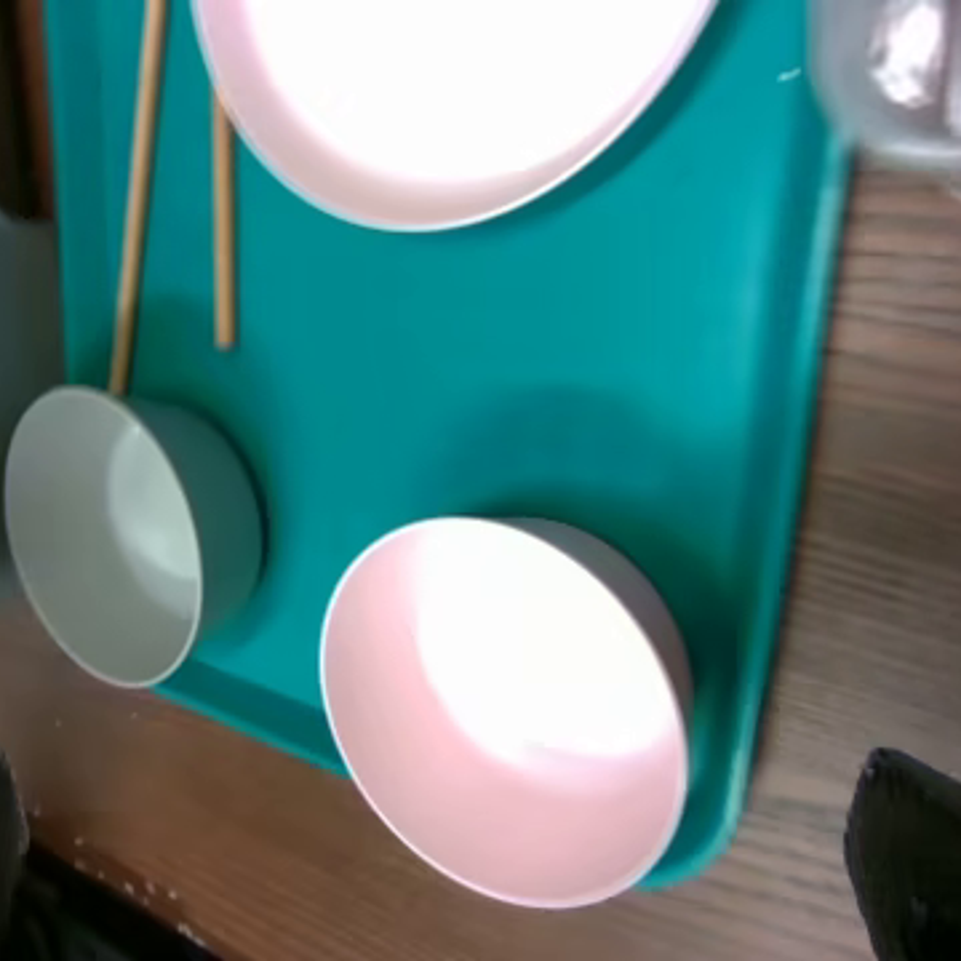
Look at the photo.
the chopstick @ (137, 201) lateral offset from jaws = 12.1 centimetres left
the chopstick @ (137, 201) vertical alignment error from the tool axis, hand camera = 2.7 centimetres up
fingers to the bowl @ (132, 508) forward along the tool axis = 27.7 centimetres
fingertip-to-bowl @ (132, 508) lateral offset = 13.6 centimetres left
